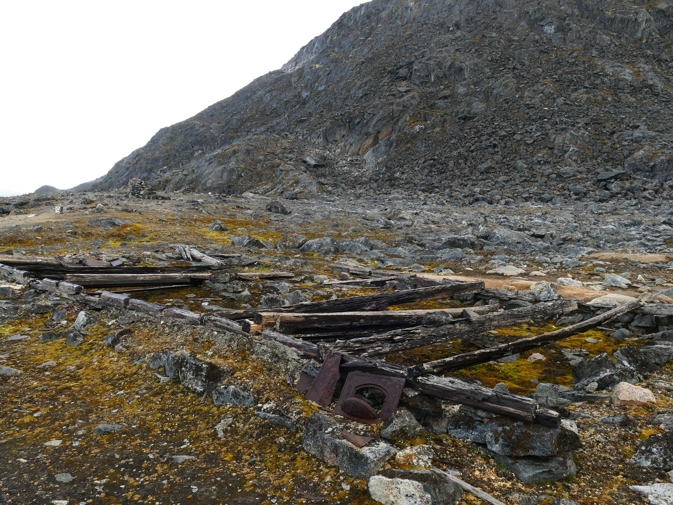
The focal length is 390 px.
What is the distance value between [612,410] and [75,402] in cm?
507

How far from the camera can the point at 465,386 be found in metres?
3.23

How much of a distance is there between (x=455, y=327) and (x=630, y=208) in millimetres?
23615

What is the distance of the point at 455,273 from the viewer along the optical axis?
10.9m

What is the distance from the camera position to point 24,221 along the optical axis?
15.7m

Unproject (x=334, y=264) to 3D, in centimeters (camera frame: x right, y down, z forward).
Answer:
(-6, 36, 1142)

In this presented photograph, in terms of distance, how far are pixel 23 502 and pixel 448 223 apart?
775 inches

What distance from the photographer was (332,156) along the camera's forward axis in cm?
4822

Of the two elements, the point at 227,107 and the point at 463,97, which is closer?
the point at 463,97

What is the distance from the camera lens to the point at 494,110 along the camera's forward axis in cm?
4265

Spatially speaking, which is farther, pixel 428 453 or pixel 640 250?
pixel 640 250

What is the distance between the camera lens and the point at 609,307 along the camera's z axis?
6652 mm

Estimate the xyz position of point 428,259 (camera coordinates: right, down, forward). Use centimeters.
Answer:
(302, 24, 1281)

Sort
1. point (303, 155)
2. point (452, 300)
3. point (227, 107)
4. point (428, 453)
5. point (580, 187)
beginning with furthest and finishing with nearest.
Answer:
point (227, 107), point (303, 155), point (580, 187), point (452, 300), point (428, 453)

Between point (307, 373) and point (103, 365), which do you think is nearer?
point (307, 373)

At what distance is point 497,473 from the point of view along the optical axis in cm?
274

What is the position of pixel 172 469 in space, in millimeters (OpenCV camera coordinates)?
(-1229, 1627, 2862)

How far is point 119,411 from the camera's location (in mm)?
3657

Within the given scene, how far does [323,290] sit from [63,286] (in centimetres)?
488

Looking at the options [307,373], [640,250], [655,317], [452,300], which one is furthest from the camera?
[640,250]

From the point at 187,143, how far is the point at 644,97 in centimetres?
6009

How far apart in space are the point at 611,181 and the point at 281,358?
32.7m

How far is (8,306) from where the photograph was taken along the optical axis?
6.11m
